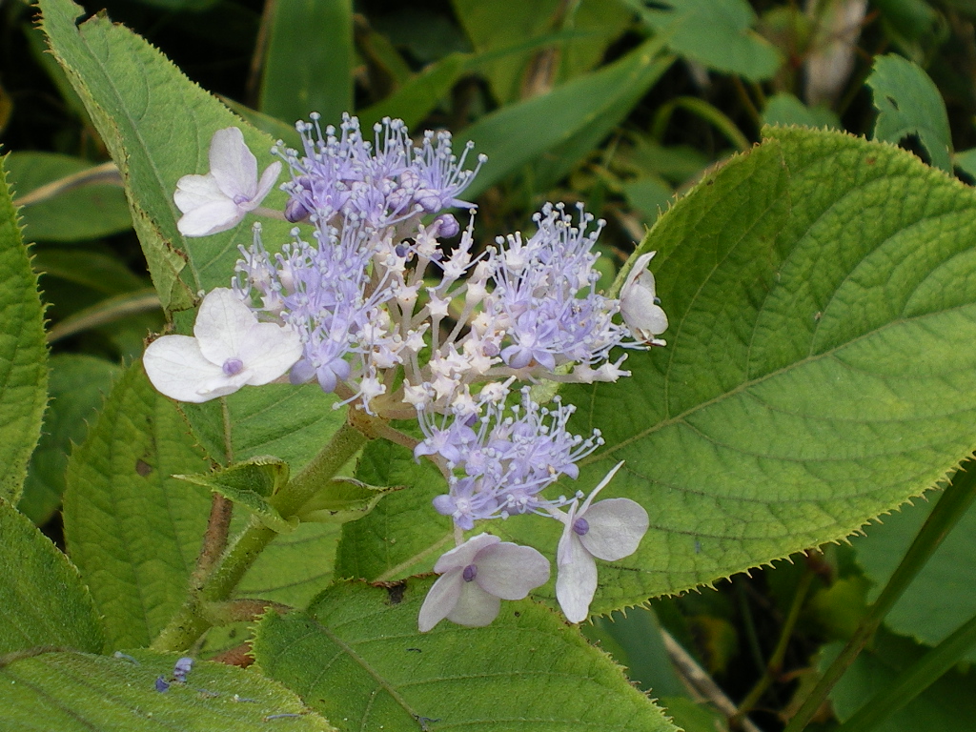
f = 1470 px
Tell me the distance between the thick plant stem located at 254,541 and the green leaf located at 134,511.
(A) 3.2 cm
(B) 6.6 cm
B
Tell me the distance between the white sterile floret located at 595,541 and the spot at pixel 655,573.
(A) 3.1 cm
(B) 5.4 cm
A
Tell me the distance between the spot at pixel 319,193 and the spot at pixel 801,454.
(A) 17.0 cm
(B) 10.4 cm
B
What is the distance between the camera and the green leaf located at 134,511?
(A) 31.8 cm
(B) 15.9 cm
A
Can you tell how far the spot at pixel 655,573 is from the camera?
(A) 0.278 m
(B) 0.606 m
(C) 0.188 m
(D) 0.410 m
A
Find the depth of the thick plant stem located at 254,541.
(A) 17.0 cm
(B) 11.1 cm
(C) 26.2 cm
C
